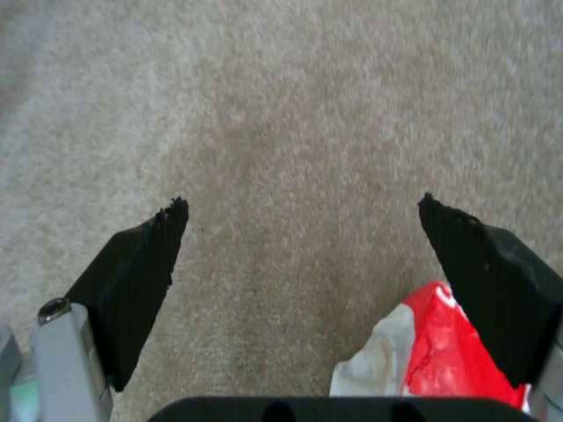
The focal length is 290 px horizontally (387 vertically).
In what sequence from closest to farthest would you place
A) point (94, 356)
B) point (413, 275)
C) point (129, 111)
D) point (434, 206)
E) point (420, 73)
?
point (94, 356) < point (434, 206) < point (413, 275) < point (420, 73) < point (129, 111)

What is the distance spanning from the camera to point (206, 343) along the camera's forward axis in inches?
7.59

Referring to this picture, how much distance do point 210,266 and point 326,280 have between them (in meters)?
0.085

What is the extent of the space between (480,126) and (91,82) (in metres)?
0.371

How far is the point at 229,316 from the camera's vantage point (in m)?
0.196

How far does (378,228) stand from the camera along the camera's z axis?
0.657 feet

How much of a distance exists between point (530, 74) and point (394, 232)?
0.148 m

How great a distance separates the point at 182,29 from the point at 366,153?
0.230 metres

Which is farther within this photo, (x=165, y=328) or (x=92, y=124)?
(x=92, y=124)

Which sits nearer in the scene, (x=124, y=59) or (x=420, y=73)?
(x=420, y=73)

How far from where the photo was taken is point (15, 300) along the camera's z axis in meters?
0.231

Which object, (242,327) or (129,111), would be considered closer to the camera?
(242,327)

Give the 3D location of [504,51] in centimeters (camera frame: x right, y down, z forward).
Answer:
(18.0, -10.0, 23.3)

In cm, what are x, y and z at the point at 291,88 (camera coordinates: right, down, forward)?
(0.7, -8.4, 25.7)

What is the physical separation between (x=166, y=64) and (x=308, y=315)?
24.2 centimetres

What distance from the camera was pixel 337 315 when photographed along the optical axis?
186 millimetres

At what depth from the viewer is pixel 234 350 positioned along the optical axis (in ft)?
0.617

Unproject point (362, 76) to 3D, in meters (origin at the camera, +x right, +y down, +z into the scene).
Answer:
(0.069, -0.090, 0.249)

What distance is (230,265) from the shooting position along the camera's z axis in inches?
8.23

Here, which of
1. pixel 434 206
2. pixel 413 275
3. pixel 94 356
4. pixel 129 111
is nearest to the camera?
pixel 94 356

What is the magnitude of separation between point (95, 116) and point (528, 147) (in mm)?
377

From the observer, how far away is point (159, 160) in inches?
10.03

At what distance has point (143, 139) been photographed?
267mm
